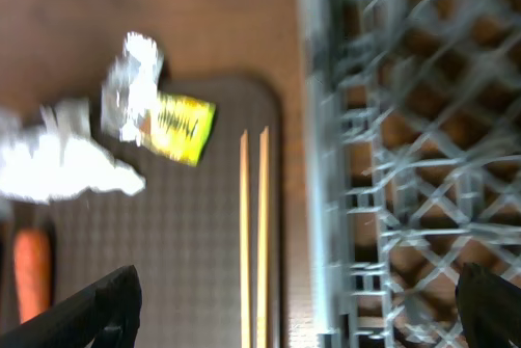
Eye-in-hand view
- how much further does the gripper need to advance to be level with the carrot @ (31, 245)
a: 3.8 inches
b: 1.9 inches
c: 8.0 inches
- c
- Which side of the fingers is the carrot @ (31, 245) on, and how far over?
a: left by 10.9 inches
b: right by 10.9 inches
- a
